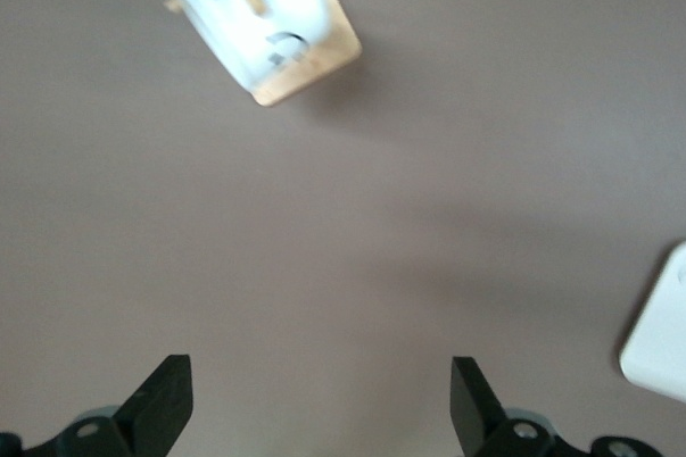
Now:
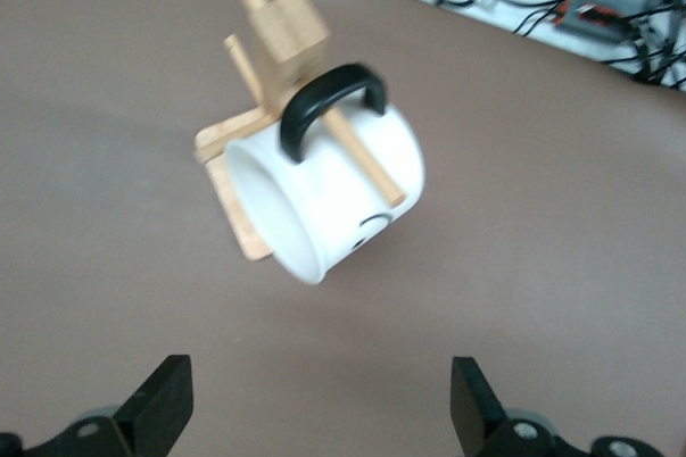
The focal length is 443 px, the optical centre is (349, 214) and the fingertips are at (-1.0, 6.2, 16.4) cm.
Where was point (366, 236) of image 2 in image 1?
[280, 51]
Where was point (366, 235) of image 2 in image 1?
[280, 51]
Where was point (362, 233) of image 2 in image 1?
[275, 49]
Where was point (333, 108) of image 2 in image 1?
out of view
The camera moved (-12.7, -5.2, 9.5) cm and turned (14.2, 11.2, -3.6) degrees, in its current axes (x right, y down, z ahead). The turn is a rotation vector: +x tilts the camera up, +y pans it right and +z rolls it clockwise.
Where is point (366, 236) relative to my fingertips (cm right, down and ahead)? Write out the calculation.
Match in image 1: (280, 51)
Lens distortion: small
With the camera's turn undone = (280, 51) rotated by (-14.2, -11.2, 3.6) degrees = (201, 156)
Parallax in x = 201 - 366 = -165 px
Pixels from centre = 201 - 349 = -148 px
Depth = (focal length × move right - pixels from centre × move ahead) / parallax = (443 × (-12.7) - (-148) × 9.5) / (-165) = (-5626.1 - (-1406)) / (-165) = -4220.1 / (-165) = 25.6 cm
Right of the camera = (x - centre x) × depth / focal length = (366 - 349) × 25.6 / 443 = 1.0 cm
Down from the camera = (y - centre y) × depth / focal length = (236 - 214) × 25.6 / 443 = 1.3 cm
Offset = (right, down, depth) - fingertips = (1.0, 1.3, 25.6) - (-1.0, 6.2, 16.4) = (2.0, -4.9, 9.2) cm
Between the fingers? no
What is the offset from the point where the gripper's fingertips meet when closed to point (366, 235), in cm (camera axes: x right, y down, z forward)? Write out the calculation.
Match in image 1: (280, 51)
Lens distortion: small
With the camera's turn undone = (280, 51) rotated by (-14.2, -11.2, 3.6) degrees = (201, 156)
Parallax in x = 201 - 366 = -165 px
Pixels from centre = 201 - 349 = -148 px
Depth = (focal length × move right - pixels from centre × move ahead) / parallax = (443 × (-12.7) - (-148) × 9.5) / (-165) = (-5626.1 - (-1406)) / (-165) = -4220.1 / (-165) = 25.6 cm
Right of the camera = (x - centre x) × depth / focal length = (366 - 349) × 25.6 / 443 = 1.0 cm
Down from the camera = (y - centre y) × depth / focal length = (235 - 214) × 25.6 / 443 = 1.2 cm
Offset = (right, down, depth) - fingertips = (1.0, 1.2, 25.6) - (-1.0, 6.2, 16.4) = (2.0, -5.0, 9.2) cm
Between the fingers? no
